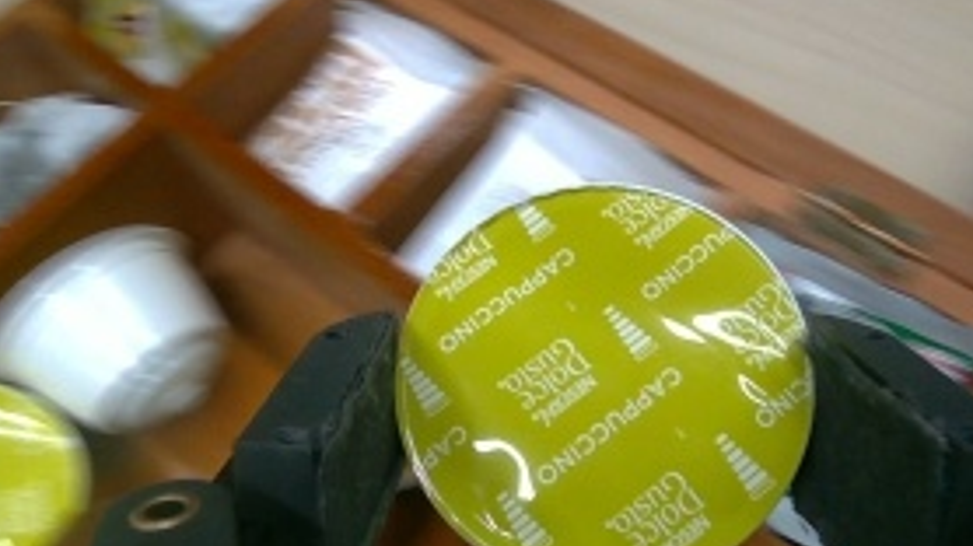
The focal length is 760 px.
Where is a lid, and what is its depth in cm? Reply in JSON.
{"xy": [603, 393], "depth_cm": 7.9}
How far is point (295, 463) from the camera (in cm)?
6.4
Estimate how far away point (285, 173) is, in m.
0.194
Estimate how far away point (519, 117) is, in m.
0.182
